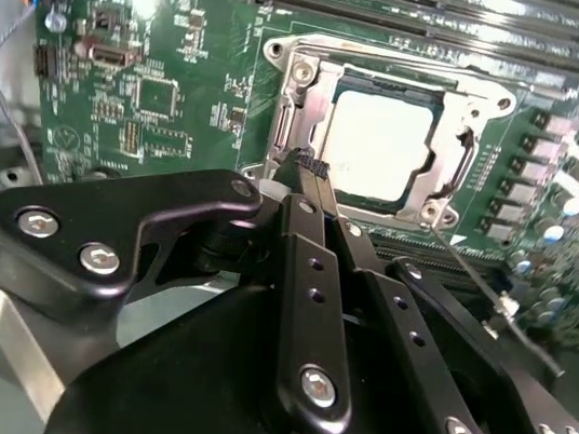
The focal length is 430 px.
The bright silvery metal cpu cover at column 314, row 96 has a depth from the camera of 17 centimetres.
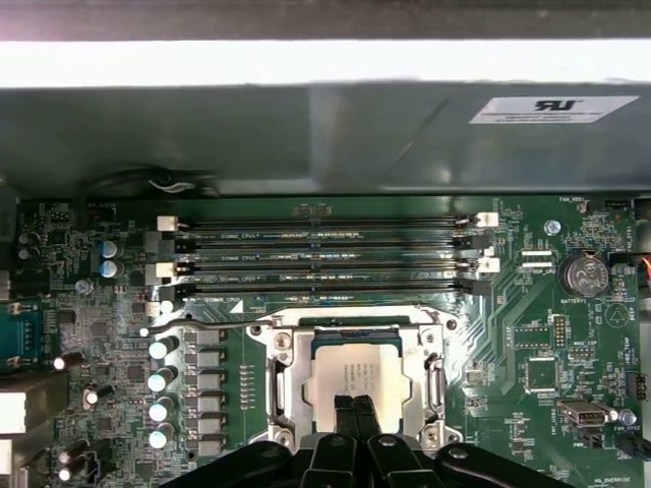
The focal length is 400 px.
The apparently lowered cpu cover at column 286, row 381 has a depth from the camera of 19 centimetres.
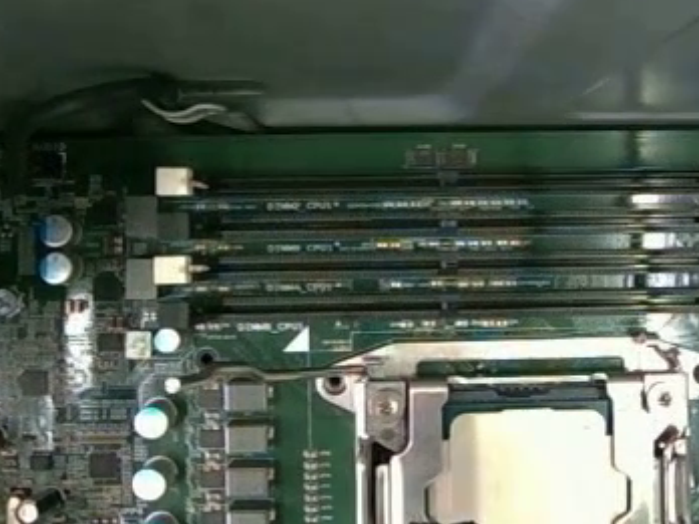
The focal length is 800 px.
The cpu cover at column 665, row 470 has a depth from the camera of 20 centimetres.
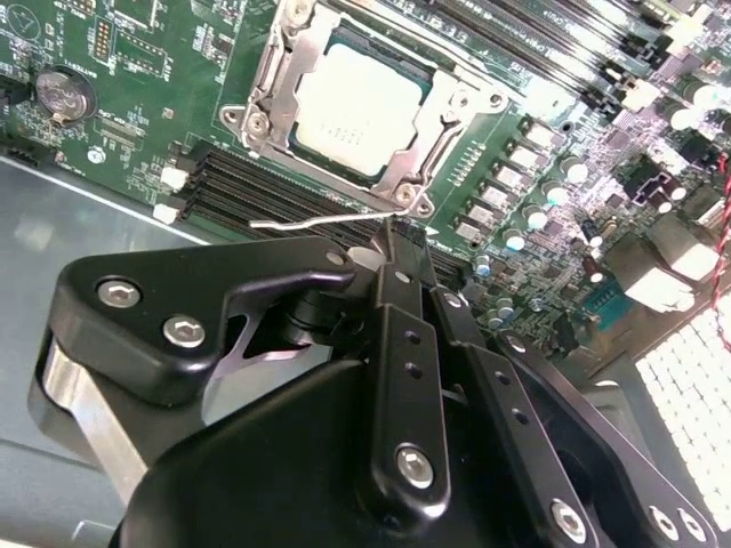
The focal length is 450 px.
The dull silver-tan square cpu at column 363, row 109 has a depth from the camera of 18 centimetres.
